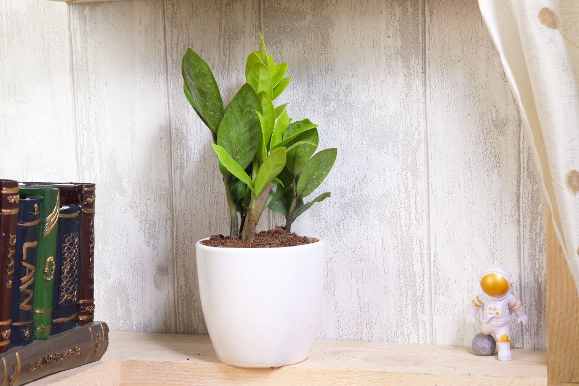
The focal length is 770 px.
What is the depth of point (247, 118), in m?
0.817
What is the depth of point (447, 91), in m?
0.892
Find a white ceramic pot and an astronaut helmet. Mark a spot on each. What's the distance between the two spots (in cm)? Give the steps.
White ceramic pot: pixel (262, 301), depth ≈ 78.8 cm
Astronaut helmet: pixel (496, 281), depth ≈ 82.0 cm
Offset in the image plane ≈ 24.9 cm
Depth offset = 82.0 - 78.8 = 3.2 cm
Distance = √(offset in the image plane² + depth offset²) = √(24.9² + 3.2²) = 25.1 cm
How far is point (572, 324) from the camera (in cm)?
78.3
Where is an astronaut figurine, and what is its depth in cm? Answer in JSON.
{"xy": [497, 307], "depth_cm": 83.0}
